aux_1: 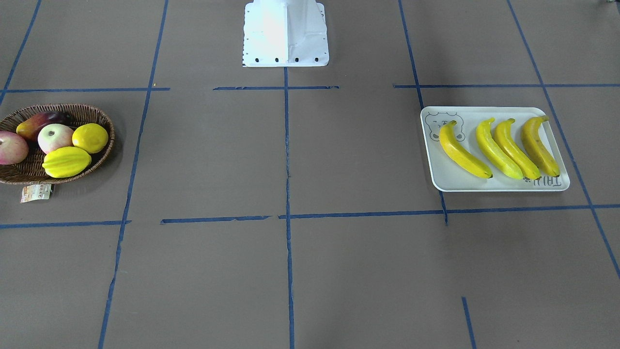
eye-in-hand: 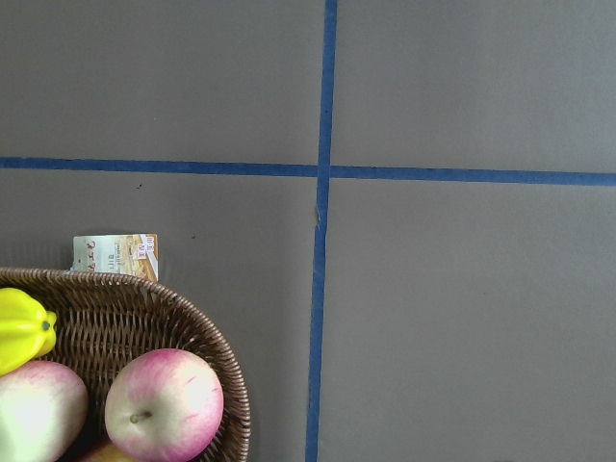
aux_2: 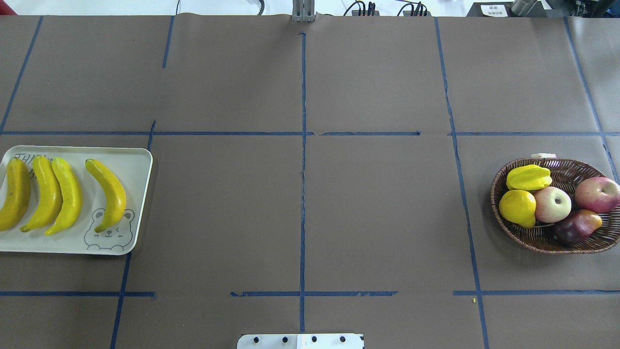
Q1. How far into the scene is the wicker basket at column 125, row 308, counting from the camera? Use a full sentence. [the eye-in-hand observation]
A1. The z-distance from the camera to the wicker basket at column 125, row 308 is 37.5 cm.

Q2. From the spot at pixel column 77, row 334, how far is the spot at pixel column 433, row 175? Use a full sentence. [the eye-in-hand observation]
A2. The vector from the spot at pixel column 77, row 334 to the spot at pixel column 433, row 175 has a length of 32.9 cm.

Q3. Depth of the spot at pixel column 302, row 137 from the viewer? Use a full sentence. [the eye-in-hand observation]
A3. The z-distance from the camera to the spot at pixel column 302, row 137 is 37.4 cm.

